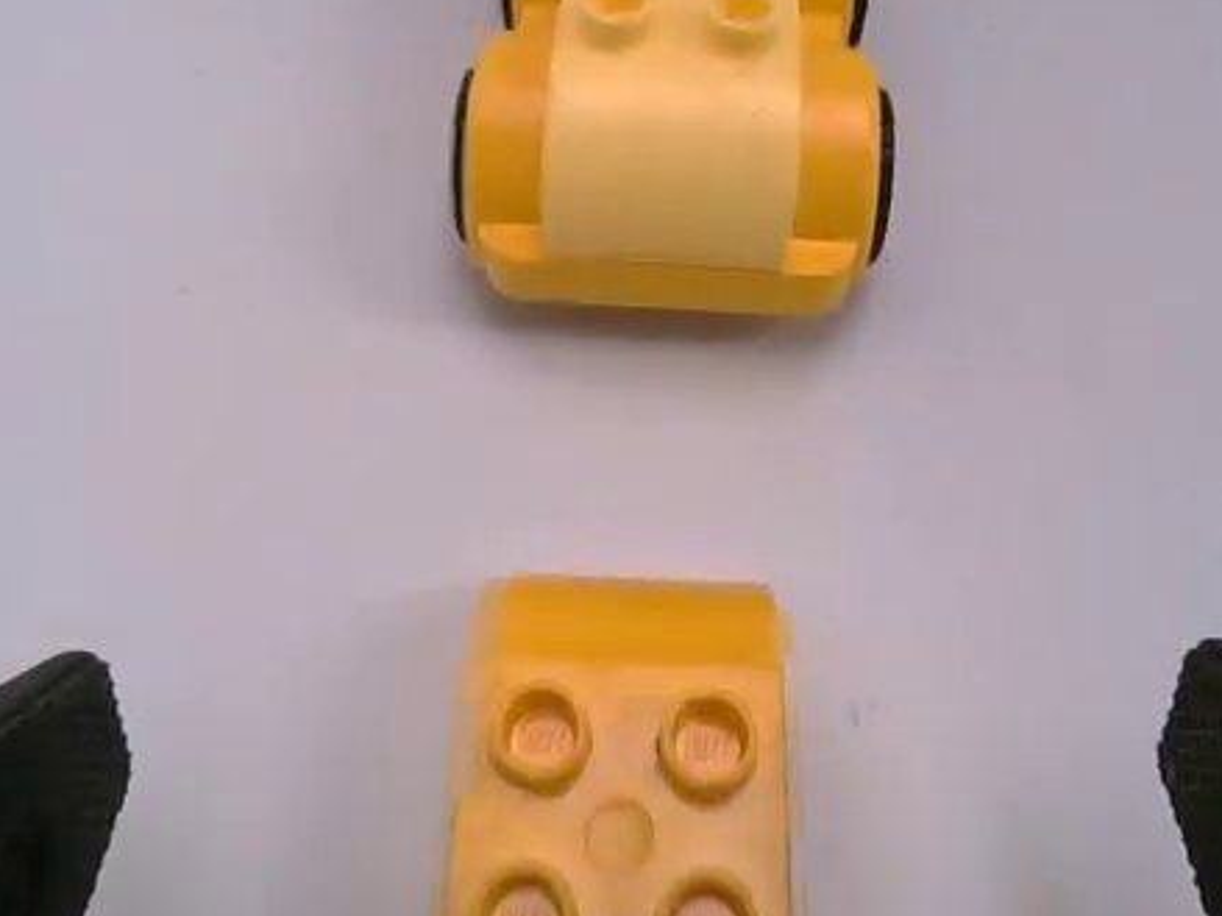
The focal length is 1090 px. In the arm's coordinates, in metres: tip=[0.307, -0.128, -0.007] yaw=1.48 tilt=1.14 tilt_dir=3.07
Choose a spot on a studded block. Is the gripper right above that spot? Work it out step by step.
Studded block: pixel (619, 819)
Going straight down, the gripper lands at: (653, 742)
Gap right in the image ≈ -0.003 m
Gap up in the image ≈ -0.007 m
Image right, in the arm's axes = (cos(yaw), sin(yaw)) = (cos(1.48), sin(1.48)) = (0.091, 0.996)
Image up, in the arm's axes = (-sin(yaw), cos(yaw)) = (-0.996, 0.091)
Move = gap right × image right + gap up × image up = -0.003 × (0.091, 0.996) + (-0.007) × (-0.996, 0.091) = (0.007, -0.004) m
Goal = tip + move = (0.307, -0.128) + (0.007, -0.004) = (0.314, -0.132) m
Length of the move = √(0.007² + (-0.004)²) = 0.008 m
Lined up (within 0.02 m)? 0.008 < 0.02, so yes
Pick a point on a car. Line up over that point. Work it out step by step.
Car: pixel (675, 65)
Going straight down, the gripper lands at: (653, 742)
Gap right in the image ≈ 0.005 m
Gap up in the image ≈ 0.078 m
Image right, in the arm's axes = (cos(yaw), sin(yaw)) = (cos(1.48), sin(1.48)) = (0.091, 0.996)
Image up, in the arm's axes = (-sin(yaw), cos(yaw)) = (-0.996, 0.091)
Move = gap right × image right + gap up × image up = 0.005 × (0.091, 0.996) + 0.078 × (-0.996, 0.091) = (-0.077, 0.012) m
Goal = tip + move = (0.307, -0.128) + (-0.077, 0.012) = (0.230, -0.116) m
Length of the move = √((-0.077)² + 0.012²) = 0.078 m
Lined up to begin with (within 0.02 m)? 0.078 ≥ 0.02, so no
